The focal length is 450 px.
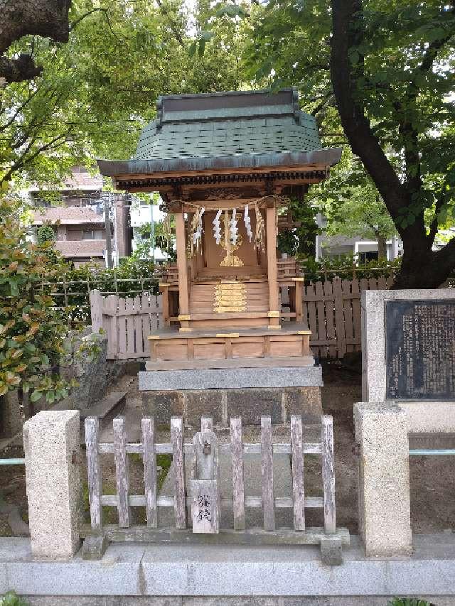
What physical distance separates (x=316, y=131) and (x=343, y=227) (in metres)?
15.3

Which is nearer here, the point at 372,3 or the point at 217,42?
the point at 372,3

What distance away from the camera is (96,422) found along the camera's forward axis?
11.3 ft

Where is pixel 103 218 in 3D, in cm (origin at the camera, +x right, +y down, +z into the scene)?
(-1052, -717, 3834)

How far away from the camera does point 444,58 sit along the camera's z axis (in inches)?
350

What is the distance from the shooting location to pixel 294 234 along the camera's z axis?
13.0 meters

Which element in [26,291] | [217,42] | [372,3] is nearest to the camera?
[26,291]

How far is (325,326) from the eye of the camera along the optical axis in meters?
11.1

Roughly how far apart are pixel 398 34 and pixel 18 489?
813 cm

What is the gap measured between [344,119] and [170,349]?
5.01 meters

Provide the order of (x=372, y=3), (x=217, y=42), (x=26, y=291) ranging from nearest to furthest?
(x=26, y=291), (x=372, y=3), (x=217, y=42)

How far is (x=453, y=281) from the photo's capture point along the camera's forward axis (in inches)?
441

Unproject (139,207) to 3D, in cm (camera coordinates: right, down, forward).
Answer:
(-736, -805, 3794)

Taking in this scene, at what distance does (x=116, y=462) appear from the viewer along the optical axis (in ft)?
11.3

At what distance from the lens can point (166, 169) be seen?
21.0ft

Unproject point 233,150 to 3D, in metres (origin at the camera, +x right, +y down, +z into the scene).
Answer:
(0.09, -2.33, 6.89)

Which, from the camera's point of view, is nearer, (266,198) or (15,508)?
(15,508)

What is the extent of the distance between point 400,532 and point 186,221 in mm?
5839

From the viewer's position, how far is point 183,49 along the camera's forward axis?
44.1 ft

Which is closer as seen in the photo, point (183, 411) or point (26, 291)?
point (26, 291)

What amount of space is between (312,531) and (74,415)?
2013 millimetres

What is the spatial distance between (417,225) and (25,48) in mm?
12085

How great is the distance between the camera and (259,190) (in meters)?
7.23
